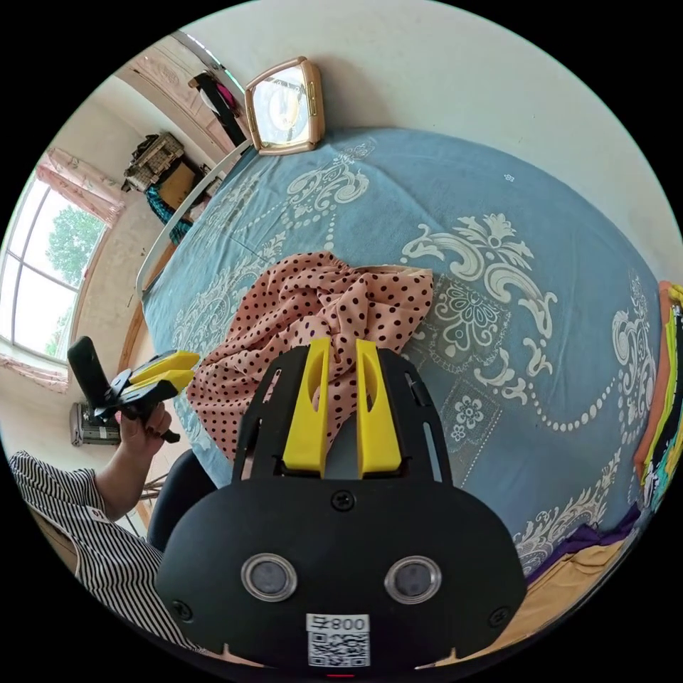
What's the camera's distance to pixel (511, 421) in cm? 22.0 centimeters
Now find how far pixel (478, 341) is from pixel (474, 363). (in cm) 3.5 centimeters
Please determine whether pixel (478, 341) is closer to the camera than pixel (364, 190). yes
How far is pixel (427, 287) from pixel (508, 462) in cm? 30.0 centimeters
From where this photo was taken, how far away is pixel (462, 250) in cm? 29.6 centimeters
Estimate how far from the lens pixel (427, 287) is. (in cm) 28.7 centimeters
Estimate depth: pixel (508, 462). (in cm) 20.6 centimeters
